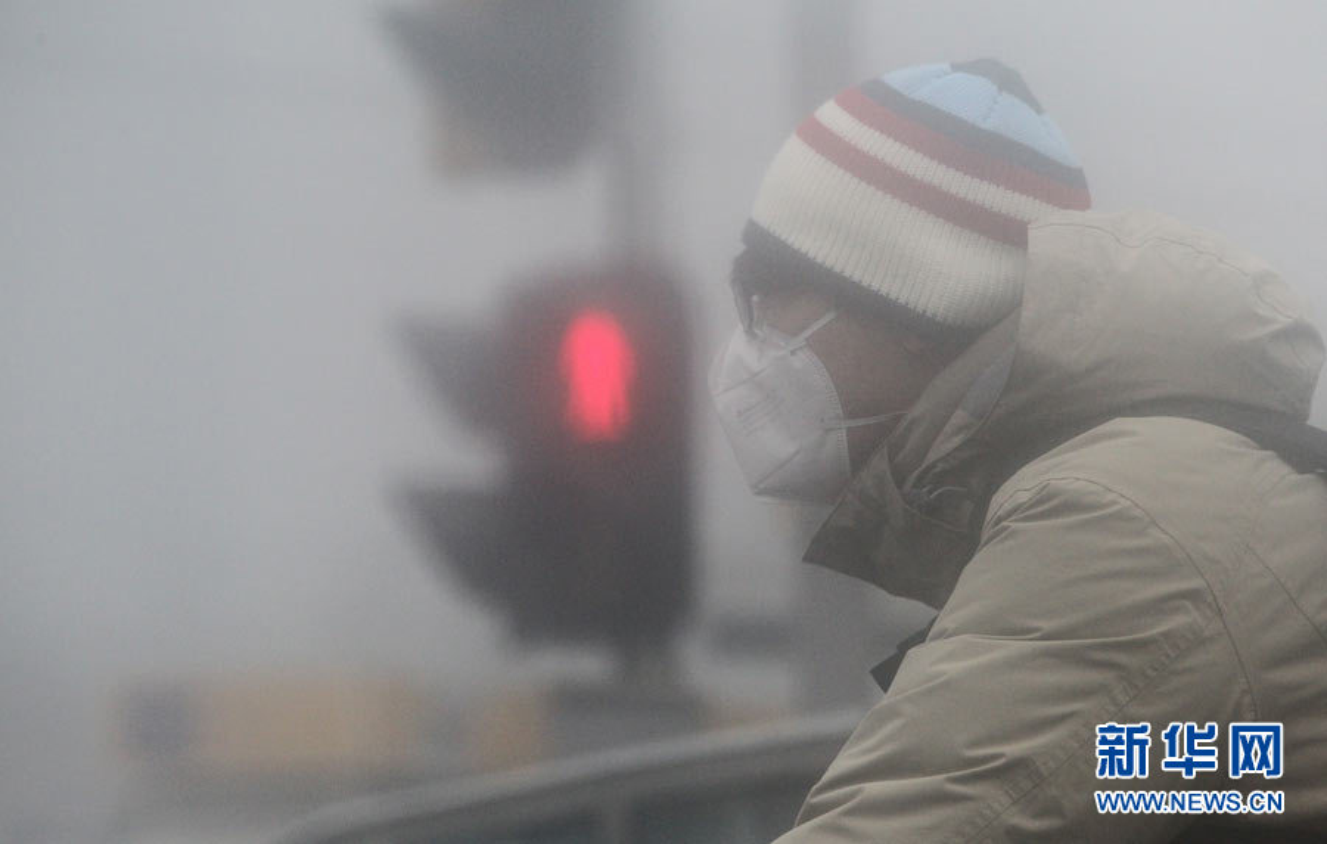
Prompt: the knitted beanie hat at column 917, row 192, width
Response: 22 cm

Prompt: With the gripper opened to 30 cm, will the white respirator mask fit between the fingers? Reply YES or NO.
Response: YES

